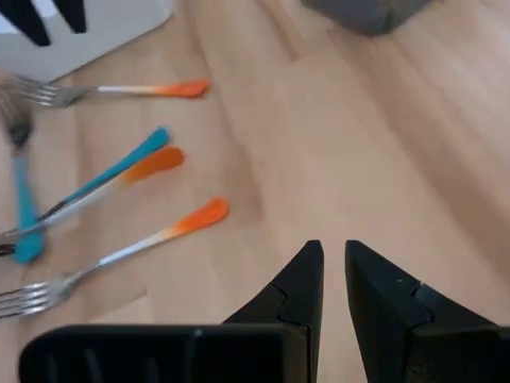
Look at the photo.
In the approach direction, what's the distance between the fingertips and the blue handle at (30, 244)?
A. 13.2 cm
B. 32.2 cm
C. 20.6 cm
A
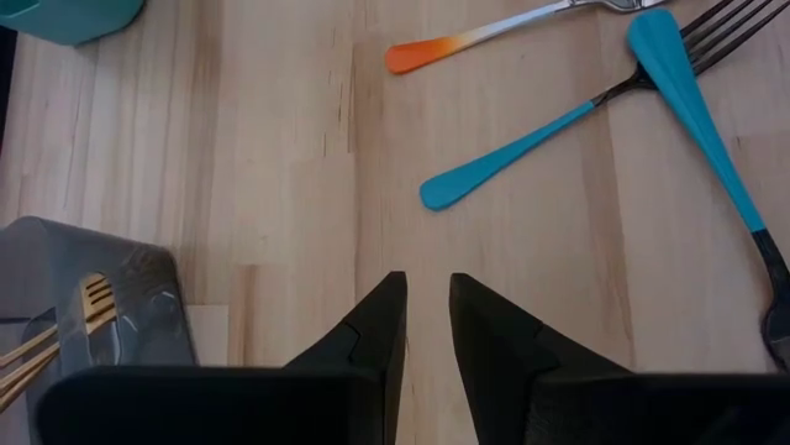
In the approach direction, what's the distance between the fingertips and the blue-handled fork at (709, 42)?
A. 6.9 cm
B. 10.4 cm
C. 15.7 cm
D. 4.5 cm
B
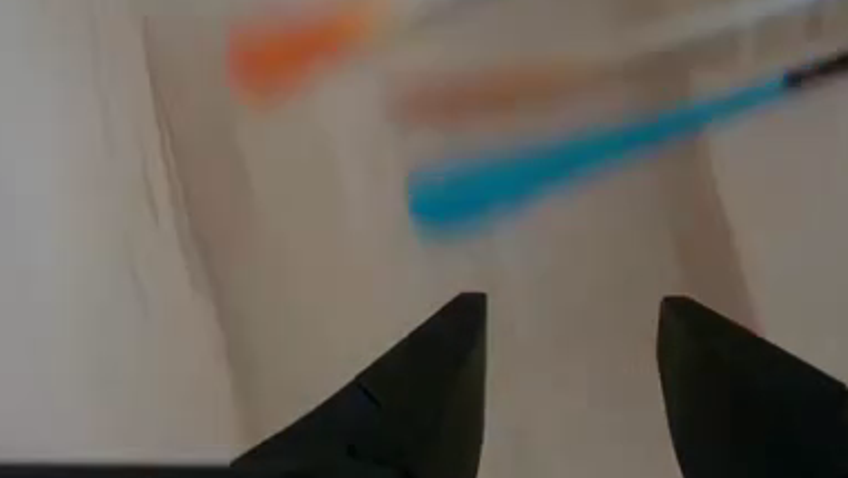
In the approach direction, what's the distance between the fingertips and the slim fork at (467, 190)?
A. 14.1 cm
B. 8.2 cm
B
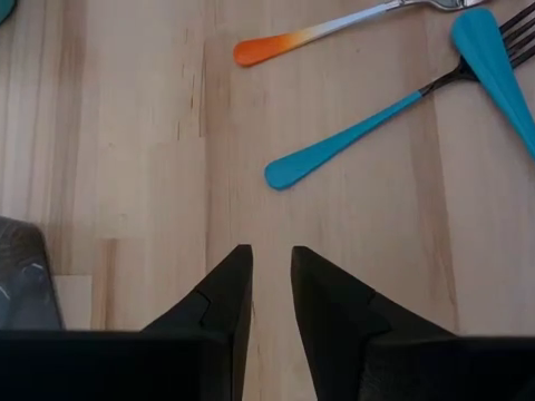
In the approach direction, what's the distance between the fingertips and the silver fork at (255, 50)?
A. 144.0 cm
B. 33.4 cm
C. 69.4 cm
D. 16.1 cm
D
